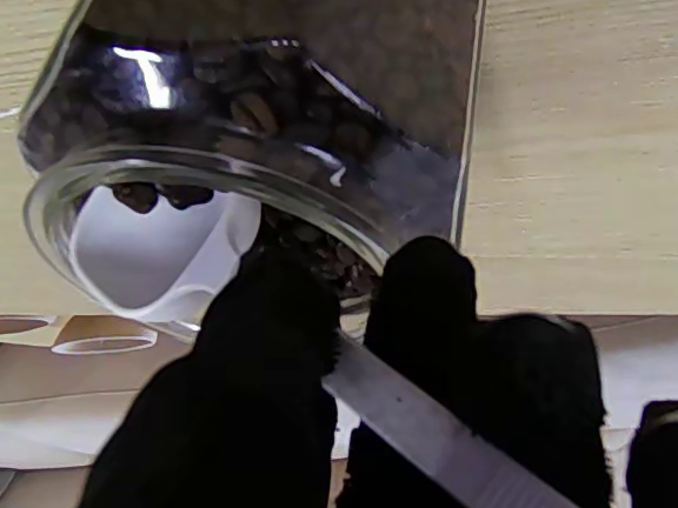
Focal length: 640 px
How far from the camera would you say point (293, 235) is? About 13.7 centimetres
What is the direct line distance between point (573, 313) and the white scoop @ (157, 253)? About 34.6 centimetres
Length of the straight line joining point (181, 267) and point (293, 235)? About 2.5 centimetres
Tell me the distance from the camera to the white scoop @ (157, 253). About 14.1 centimetres
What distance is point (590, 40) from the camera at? About 24.5 centimetres
